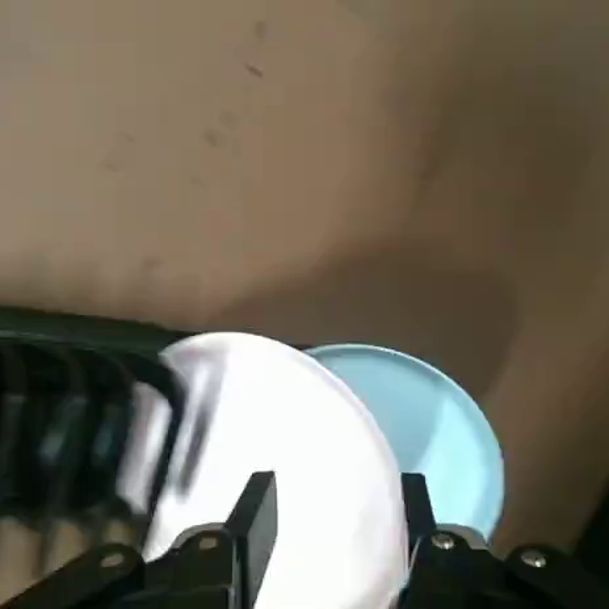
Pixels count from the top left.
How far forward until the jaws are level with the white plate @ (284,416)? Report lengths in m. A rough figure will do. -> approximately 0.11 metres
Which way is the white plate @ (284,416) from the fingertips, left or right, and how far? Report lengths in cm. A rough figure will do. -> left: 4 centimetres
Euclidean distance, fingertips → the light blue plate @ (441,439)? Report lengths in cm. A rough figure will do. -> approximately 20 centimetres
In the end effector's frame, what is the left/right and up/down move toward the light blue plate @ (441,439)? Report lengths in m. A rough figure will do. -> right: 0.06 metres, down: 0.05 metres
